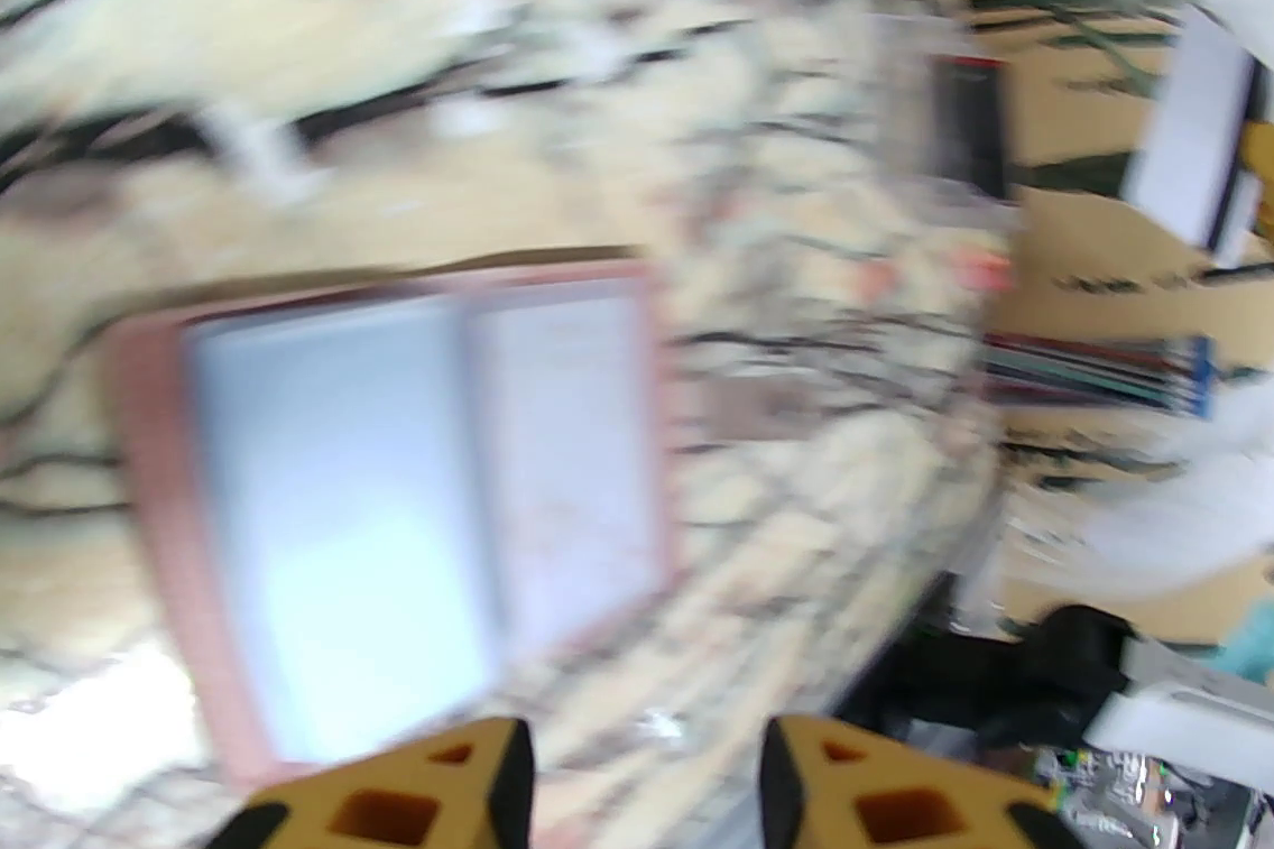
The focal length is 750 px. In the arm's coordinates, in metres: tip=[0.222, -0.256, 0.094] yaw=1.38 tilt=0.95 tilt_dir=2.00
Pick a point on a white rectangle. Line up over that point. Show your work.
White rectangle: pixel (1193, 121)
Spot straight below the gripper: (331, 604)
Error right in the picture ≈ 0.198 m
Error up in the picture ≈ 0.137 m
Picture right, in the arm's axes = (cos(yaw), sin(yaw)) = (cos(1.38), sin(1.38)) = (0.190, 0.982)
Picture up, in the arm's axes = (-sin(yaw), cos(yaw)) = (-0.982, 0.190)
Move = error right × picture right + error up × picture up = 0.198 × (0.190, 0.982) + 0.137 × (-0.982, 0.190) = (-0.097, 0.220) m
Target = tip + move = (0.222, -0.256) + (-0.097, 0.220) = (0.125, -0.036) m
Length of the move = √((-0.097)² + 0.220²) = 0.240 m
Lined up to begin with (within 0.02 m)? 0.240 ≥ 0.02, so no
